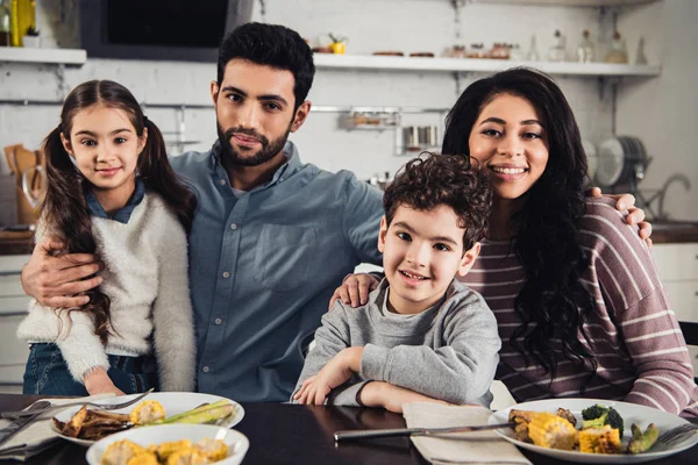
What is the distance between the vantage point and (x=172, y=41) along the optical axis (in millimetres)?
3873

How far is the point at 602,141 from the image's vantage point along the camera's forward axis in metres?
4.81

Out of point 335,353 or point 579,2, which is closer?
point 335,353

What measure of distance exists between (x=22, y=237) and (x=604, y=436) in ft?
9.55

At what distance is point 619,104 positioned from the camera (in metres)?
4.75

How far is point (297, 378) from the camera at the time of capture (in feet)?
6.10

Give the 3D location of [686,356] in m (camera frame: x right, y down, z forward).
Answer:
(0.69, 0.25, 1.47)

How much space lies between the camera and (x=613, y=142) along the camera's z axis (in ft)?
15.0

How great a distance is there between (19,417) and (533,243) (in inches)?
41.3

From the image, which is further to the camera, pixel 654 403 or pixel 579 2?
pixel 579 2

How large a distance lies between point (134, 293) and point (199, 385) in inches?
11.7

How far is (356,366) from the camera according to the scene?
1230 millimetres

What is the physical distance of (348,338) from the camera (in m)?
1.39

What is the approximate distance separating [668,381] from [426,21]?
3.43m

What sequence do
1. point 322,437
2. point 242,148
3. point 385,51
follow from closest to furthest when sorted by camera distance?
point 322,437, point 242,148, point 385,51

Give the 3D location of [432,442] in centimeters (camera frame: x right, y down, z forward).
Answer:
(11, 28, 95)

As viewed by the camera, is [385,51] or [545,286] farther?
[385,51]

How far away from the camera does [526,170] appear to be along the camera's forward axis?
158cm

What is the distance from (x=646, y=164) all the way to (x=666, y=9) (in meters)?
0.93

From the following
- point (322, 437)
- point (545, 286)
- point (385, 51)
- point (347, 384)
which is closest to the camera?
point (322, 437)

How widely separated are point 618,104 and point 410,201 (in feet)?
12.7

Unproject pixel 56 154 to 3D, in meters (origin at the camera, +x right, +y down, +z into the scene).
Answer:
(-0.71, -0.19, 1.76)

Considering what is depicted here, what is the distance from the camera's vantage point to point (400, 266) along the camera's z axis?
1.32 metres
